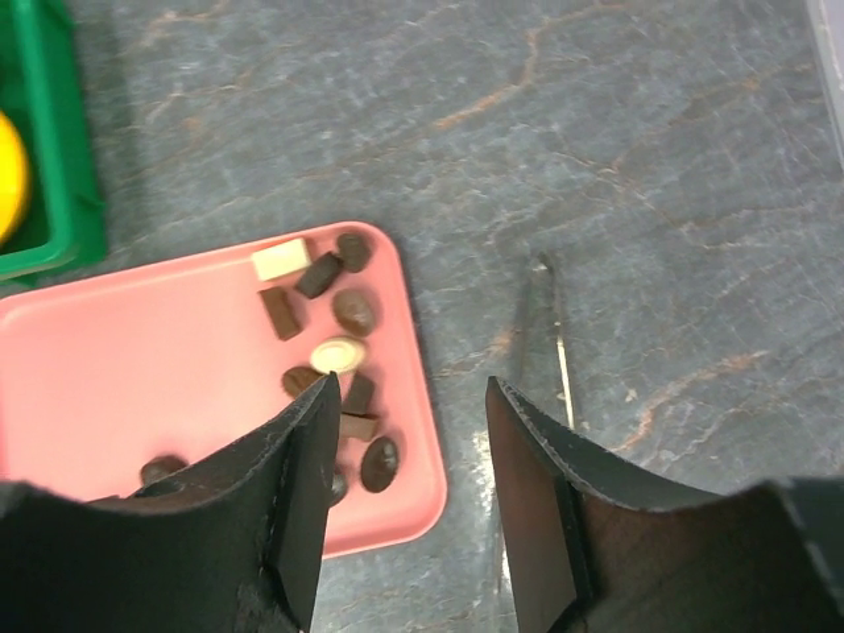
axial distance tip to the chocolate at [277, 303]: 15 cm
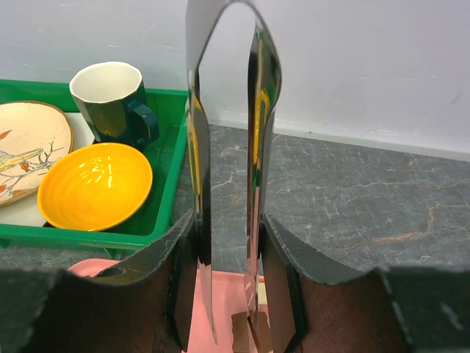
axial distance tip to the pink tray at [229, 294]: 2 cm
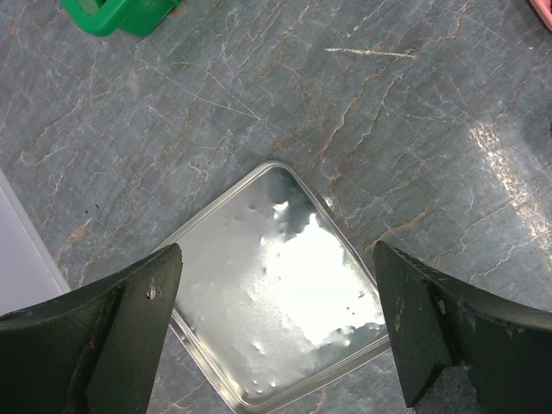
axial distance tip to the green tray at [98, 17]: 18 cm
